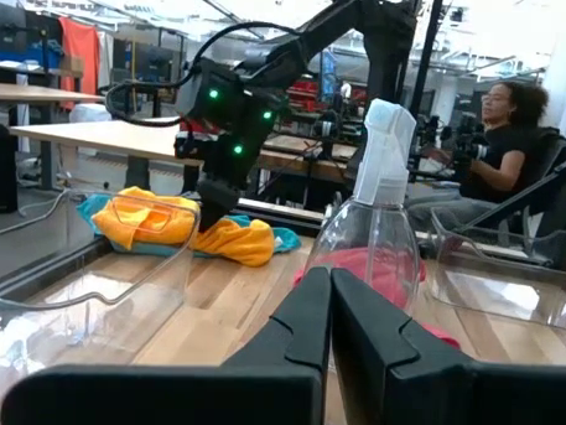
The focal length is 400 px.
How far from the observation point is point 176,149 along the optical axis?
1.804ft

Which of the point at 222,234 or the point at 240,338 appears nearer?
the point at 240,338

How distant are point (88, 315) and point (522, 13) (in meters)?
5.595

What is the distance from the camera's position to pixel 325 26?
56.1 cm

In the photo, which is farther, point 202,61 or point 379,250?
point 202,61

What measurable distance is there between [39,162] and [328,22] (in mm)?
3830

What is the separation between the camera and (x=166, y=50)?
17.286 feet

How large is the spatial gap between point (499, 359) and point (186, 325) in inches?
14.04

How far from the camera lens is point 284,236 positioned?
0.715m

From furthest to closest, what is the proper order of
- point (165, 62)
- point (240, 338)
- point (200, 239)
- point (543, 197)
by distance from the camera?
point (165, 62) → point (543, 197) → point (200, 239) → point (240, 338)

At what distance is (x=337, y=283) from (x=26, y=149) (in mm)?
4413

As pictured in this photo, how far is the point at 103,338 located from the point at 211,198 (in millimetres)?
205

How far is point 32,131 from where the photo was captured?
1524 mm

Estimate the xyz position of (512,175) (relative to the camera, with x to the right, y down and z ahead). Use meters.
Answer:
(1.096, -0.177, 1.875)

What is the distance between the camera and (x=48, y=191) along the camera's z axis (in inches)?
138.09

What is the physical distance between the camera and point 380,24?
0.612 m

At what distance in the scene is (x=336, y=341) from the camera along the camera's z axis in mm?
91

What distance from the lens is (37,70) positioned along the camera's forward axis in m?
3.899

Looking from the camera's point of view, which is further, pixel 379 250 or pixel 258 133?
pixel 258 133

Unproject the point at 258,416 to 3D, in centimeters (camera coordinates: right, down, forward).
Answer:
(-0.2, 1.8, 3.5)

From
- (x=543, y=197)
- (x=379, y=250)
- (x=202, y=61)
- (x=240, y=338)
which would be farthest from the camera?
(x=543, y=197)

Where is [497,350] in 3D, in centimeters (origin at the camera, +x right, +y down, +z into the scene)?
(25.6, 16.4, 46.5)

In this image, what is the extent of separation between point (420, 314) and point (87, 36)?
5570mm
